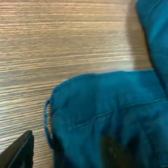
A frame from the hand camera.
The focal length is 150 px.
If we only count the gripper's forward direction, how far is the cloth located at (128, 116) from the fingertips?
roughly 5.3 centimeters
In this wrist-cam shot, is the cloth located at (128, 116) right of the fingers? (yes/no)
yes
